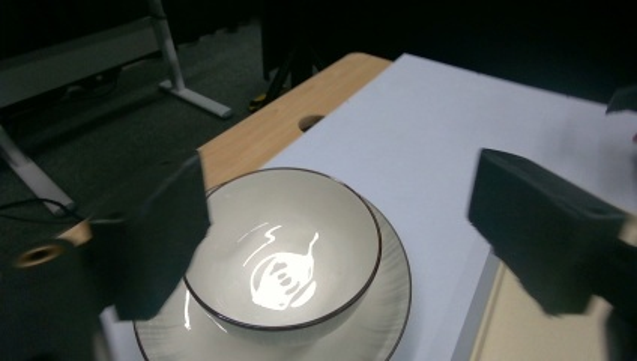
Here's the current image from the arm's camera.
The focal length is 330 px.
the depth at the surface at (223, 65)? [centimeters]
200.0 cm
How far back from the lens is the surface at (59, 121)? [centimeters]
151.8 cm
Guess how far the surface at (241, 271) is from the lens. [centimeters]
24.2 cm
